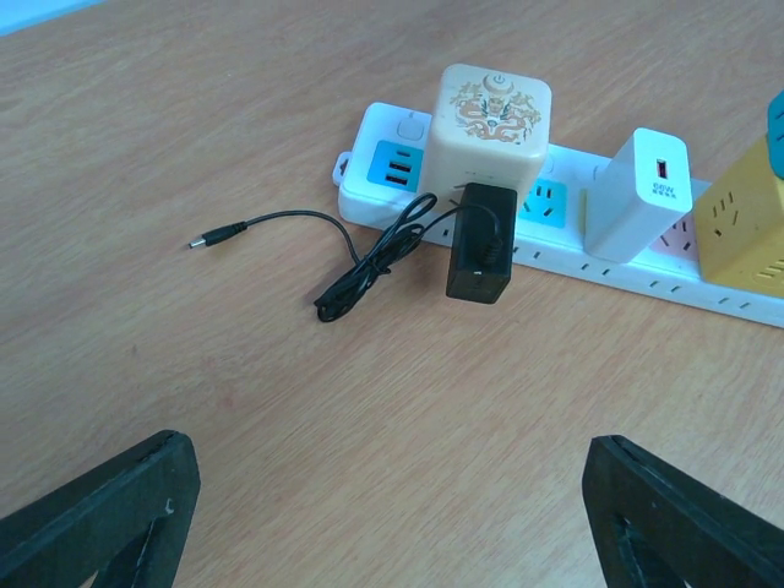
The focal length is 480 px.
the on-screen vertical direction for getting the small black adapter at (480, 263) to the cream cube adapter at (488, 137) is up
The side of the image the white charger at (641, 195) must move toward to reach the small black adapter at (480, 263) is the left.
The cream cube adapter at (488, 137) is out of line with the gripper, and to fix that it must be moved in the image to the left.
